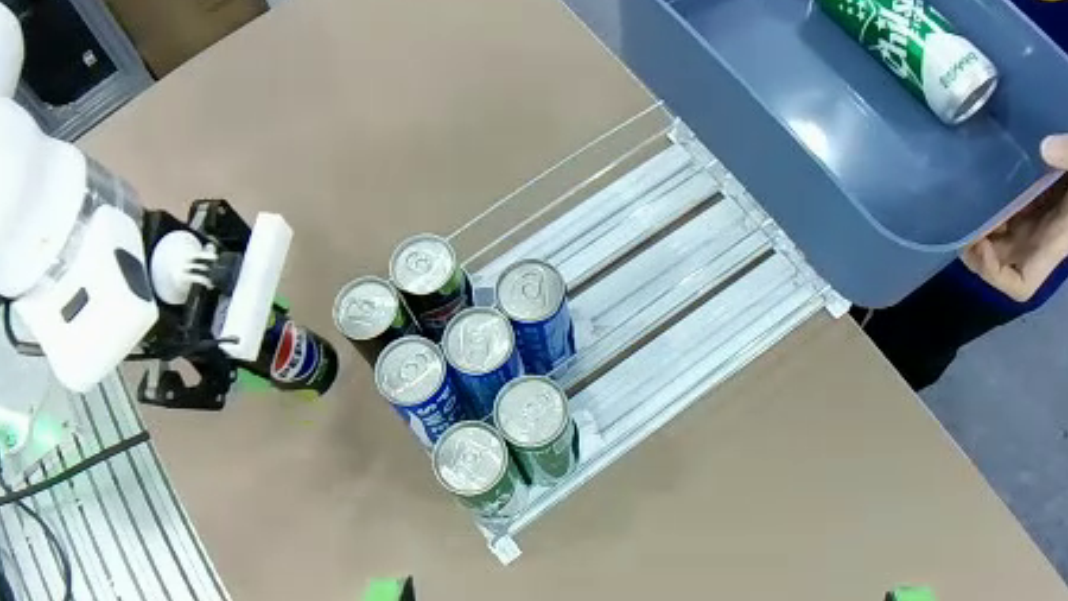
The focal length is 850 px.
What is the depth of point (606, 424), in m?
0.717
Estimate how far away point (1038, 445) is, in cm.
165.0
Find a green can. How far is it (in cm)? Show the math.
Position in the image: (532, 416)
Edges: (510, 445), (568, 412)
Apparent size = sqrt((568 - 510)**2 + (445 - 412)**2) = 67 px
Real size ~ 4.5 cm
Distance from the camera = focal length * real size / apparent size = 850 * 4.5 / 67 = 57.1 cm
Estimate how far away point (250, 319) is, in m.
0.413
